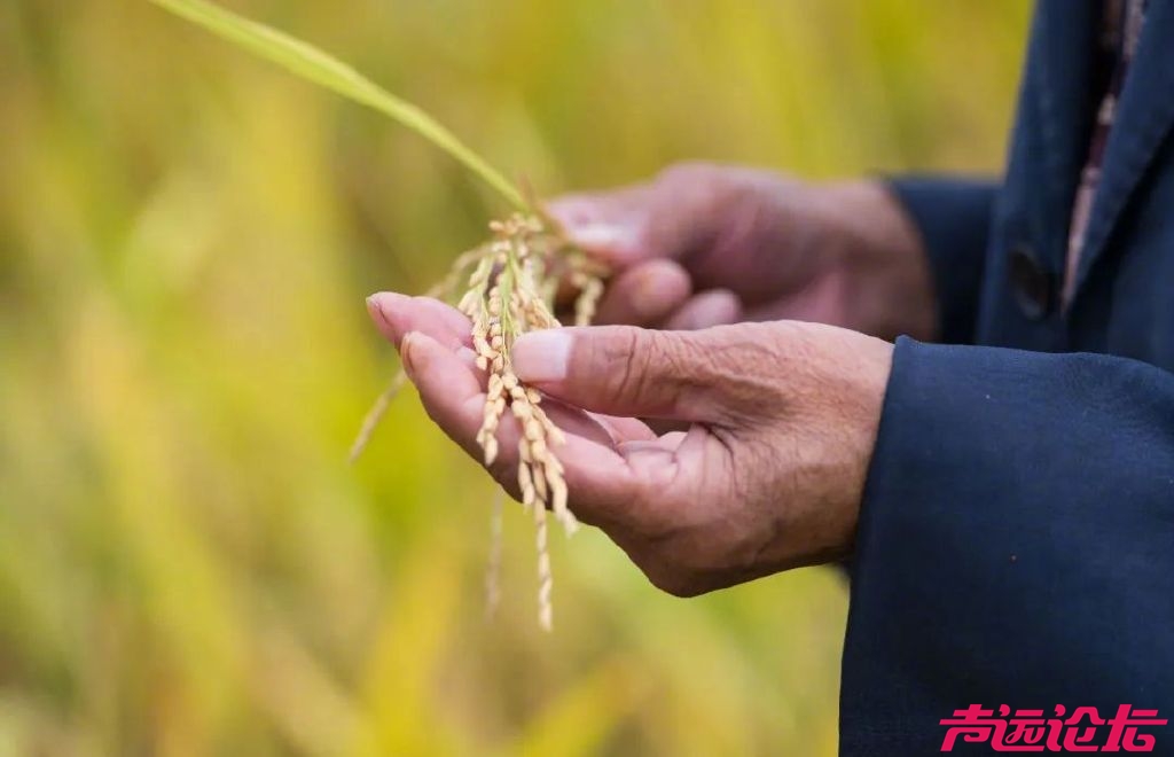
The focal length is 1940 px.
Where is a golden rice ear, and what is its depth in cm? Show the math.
Location: (493, 335)
Opposite edges: (515, 215), (542, 626)
Size in the image = √((542 − 515)² + (626 − 215)²) = 412 px
True size ≈ 13.5 cm
Depth = focal length × true size ÷ size in the image = 1940 × 13.5 ÷ 412 = 63.6 cm
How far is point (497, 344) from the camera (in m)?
0.613
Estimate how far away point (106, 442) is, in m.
0.911
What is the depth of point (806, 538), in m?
0.609
